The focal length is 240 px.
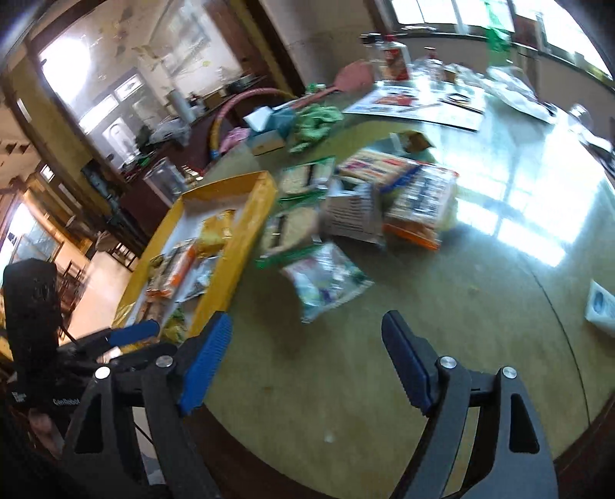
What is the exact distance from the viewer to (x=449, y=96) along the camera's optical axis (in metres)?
0.396

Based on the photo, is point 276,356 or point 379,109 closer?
point 276,356

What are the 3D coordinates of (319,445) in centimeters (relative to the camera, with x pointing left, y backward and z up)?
(-1.3, -17.1, -18.5)

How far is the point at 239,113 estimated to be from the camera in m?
1.300

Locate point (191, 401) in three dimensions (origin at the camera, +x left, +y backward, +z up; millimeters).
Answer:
(38, -62, -50)

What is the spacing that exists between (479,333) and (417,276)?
0.094 m

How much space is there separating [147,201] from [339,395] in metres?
1.368

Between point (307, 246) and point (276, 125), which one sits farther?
point (276, 125)

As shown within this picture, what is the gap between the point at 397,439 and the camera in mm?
150

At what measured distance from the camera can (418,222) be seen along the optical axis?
21.9 cm

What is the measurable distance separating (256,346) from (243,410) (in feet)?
0.267

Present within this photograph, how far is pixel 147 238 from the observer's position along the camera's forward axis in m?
1.204

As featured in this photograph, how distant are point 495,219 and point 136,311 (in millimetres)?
568

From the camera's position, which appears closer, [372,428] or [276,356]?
[372,428]

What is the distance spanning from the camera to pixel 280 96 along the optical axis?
1.389 m

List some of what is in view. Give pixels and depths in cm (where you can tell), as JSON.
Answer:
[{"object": "striped cracker pack", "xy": [419, 204], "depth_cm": 23.0}, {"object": "tissue box", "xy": [265, 134], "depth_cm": 45.2}, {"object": "green cloth", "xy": [315, 123], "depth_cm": 43.5}, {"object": "table", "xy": [384, 384], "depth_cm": 18.8}, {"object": "green-edged clear packet", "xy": [327, 280]}]

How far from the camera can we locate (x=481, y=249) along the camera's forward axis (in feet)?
0.712

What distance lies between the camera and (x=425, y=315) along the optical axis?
0.688ft
